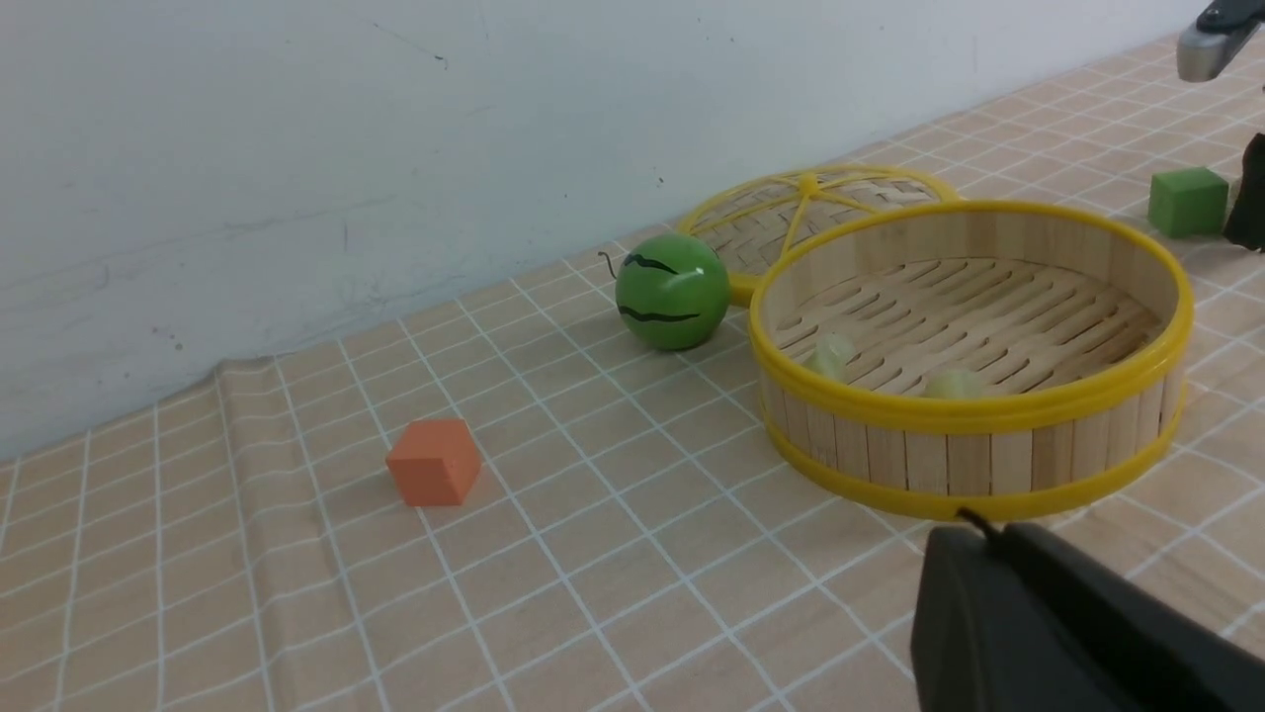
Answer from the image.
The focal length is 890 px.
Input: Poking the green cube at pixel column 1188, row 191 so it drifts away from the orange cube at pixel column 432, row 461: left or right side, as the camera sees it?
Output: left
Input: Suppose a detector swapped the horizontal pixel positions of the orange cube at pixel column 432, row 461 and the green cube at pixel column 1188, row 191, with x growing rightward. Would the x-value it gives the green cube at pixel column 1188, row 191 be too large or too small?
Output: too small
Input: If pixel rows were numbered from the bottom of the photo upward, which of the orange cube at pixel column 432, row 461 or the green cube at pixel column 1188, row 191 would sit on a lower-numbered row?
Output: the orange cube
